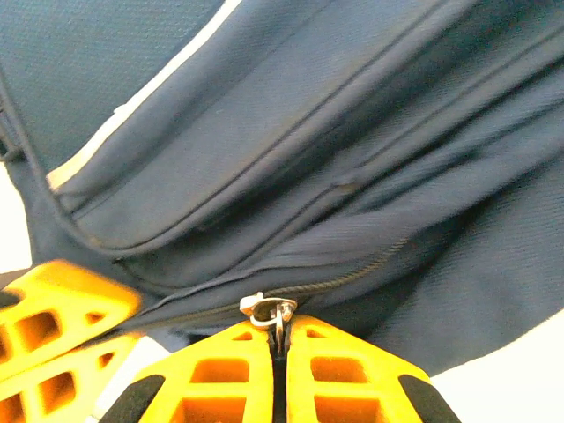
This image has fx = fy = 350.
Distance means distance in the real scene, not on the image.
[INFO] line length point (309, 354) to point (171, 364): 27 mm
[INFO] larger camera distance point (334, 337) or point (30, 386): Point (30, 386)
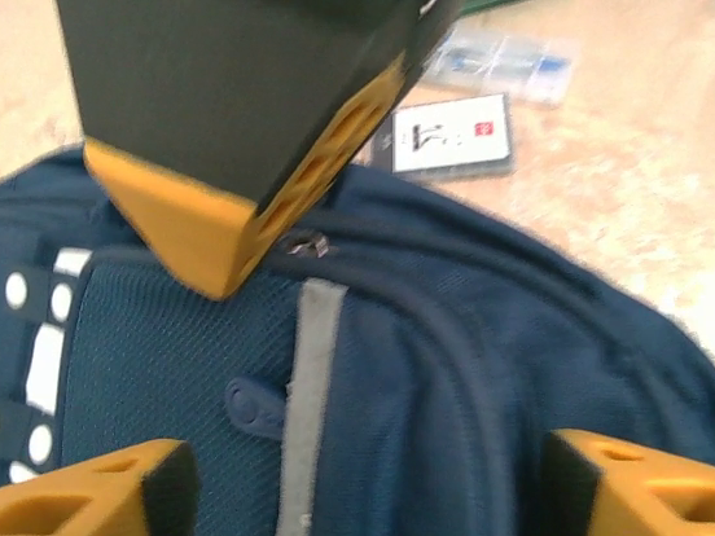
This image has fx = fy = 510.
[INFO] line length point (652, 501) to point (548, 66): 311 mm
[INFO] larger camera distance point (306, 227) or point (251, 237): Point (306, 227)
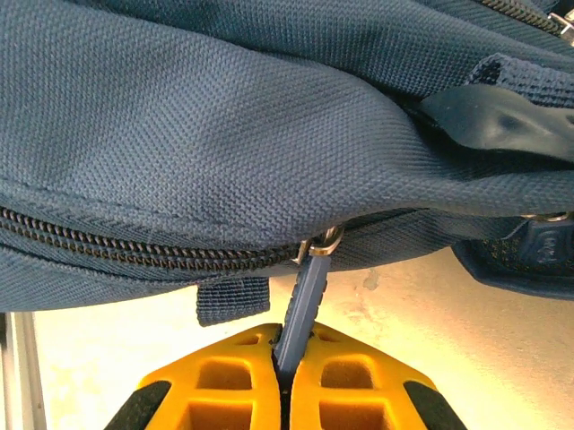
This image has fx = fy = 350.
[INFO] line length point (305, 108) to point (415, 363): 182 mm
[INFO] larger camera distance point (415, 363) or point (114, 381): Point (114, 381)
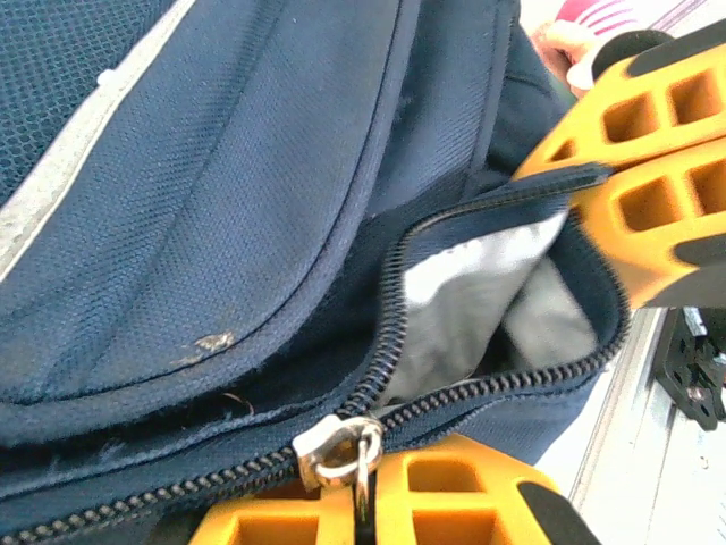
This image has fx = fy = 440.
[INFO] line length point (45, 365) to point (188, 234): 29 mm
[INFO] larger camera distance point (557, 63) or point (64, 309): Point (557, 63)
